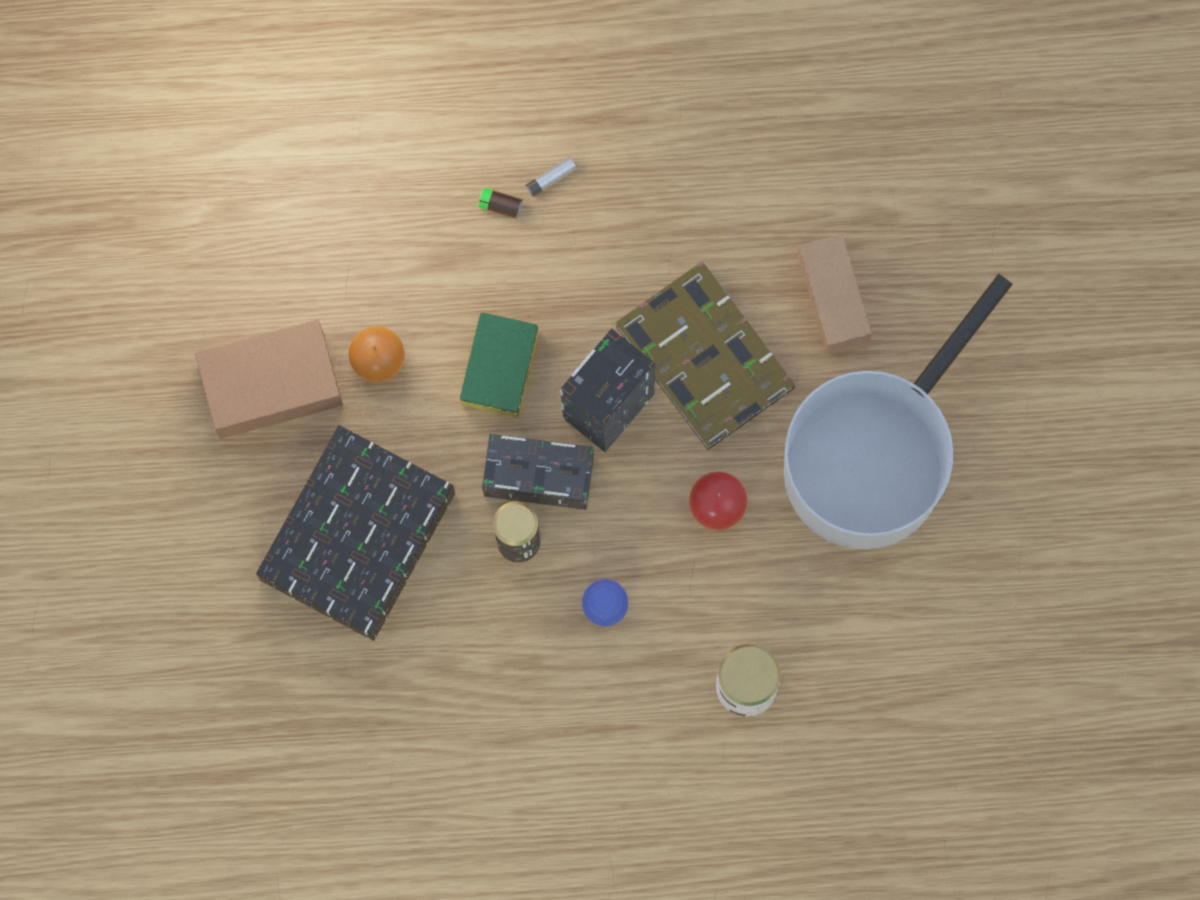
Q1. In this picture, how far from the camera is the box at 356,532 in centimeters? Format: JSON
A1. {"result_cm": 436}

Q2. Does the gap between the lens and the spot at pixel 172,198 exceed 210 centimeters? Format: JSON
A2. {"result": true}

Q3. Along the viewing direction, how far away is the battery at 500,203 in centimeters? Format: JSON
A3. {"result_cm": 447}

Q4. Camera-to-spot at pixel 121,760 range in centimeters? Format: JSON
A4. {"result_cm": 437}

